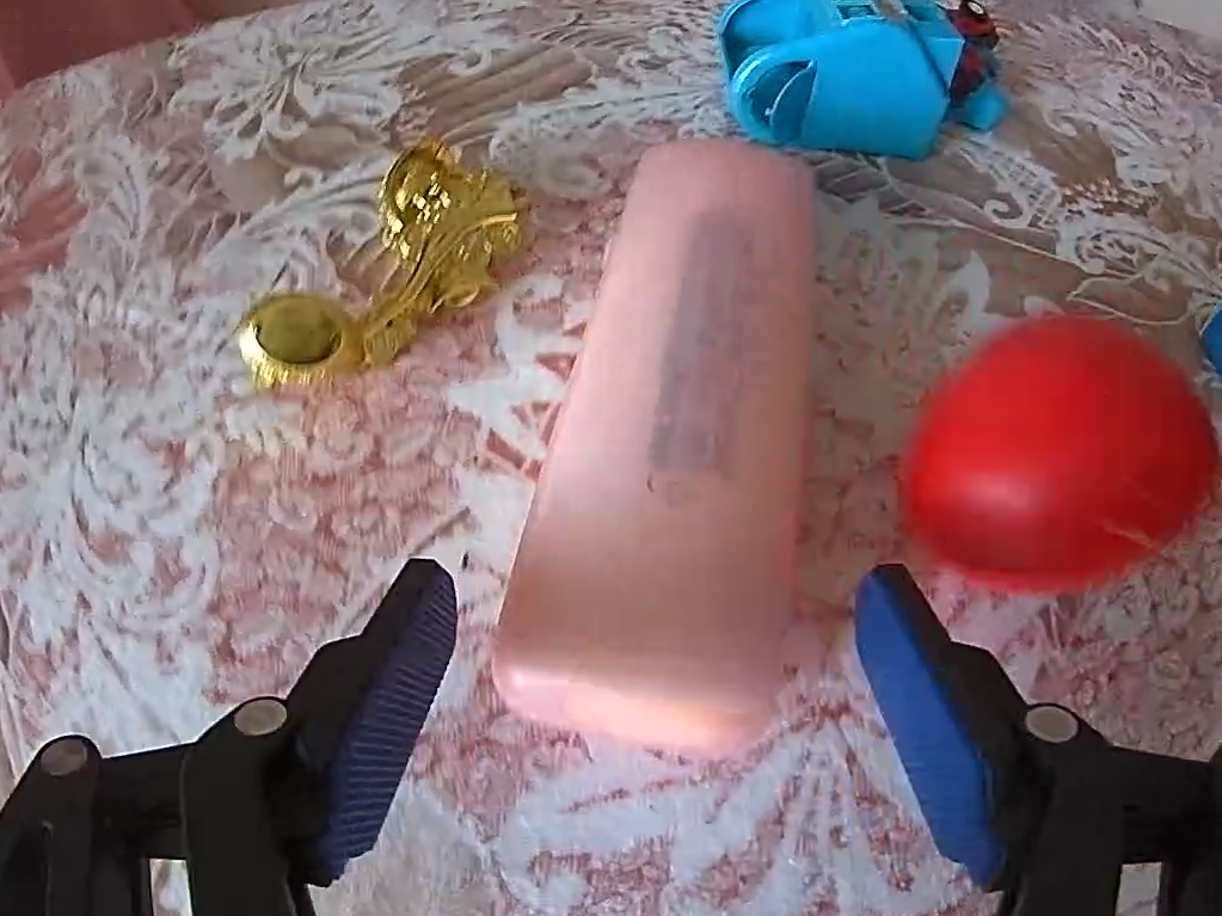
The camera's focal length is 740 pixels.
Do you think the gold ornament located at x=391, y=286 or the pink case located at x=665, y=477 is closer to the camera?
The pink case.
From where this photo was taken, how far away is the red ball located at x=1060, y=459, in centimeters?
12.7 centimeters.
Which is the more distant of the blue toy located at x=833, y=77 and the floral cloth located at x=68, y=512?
The blue toy.
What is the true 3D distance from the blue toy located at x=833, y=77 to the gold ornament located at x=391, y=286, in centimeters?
14.9 centimeters.
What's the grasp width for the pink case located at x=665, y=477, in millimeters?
46 millimeters.
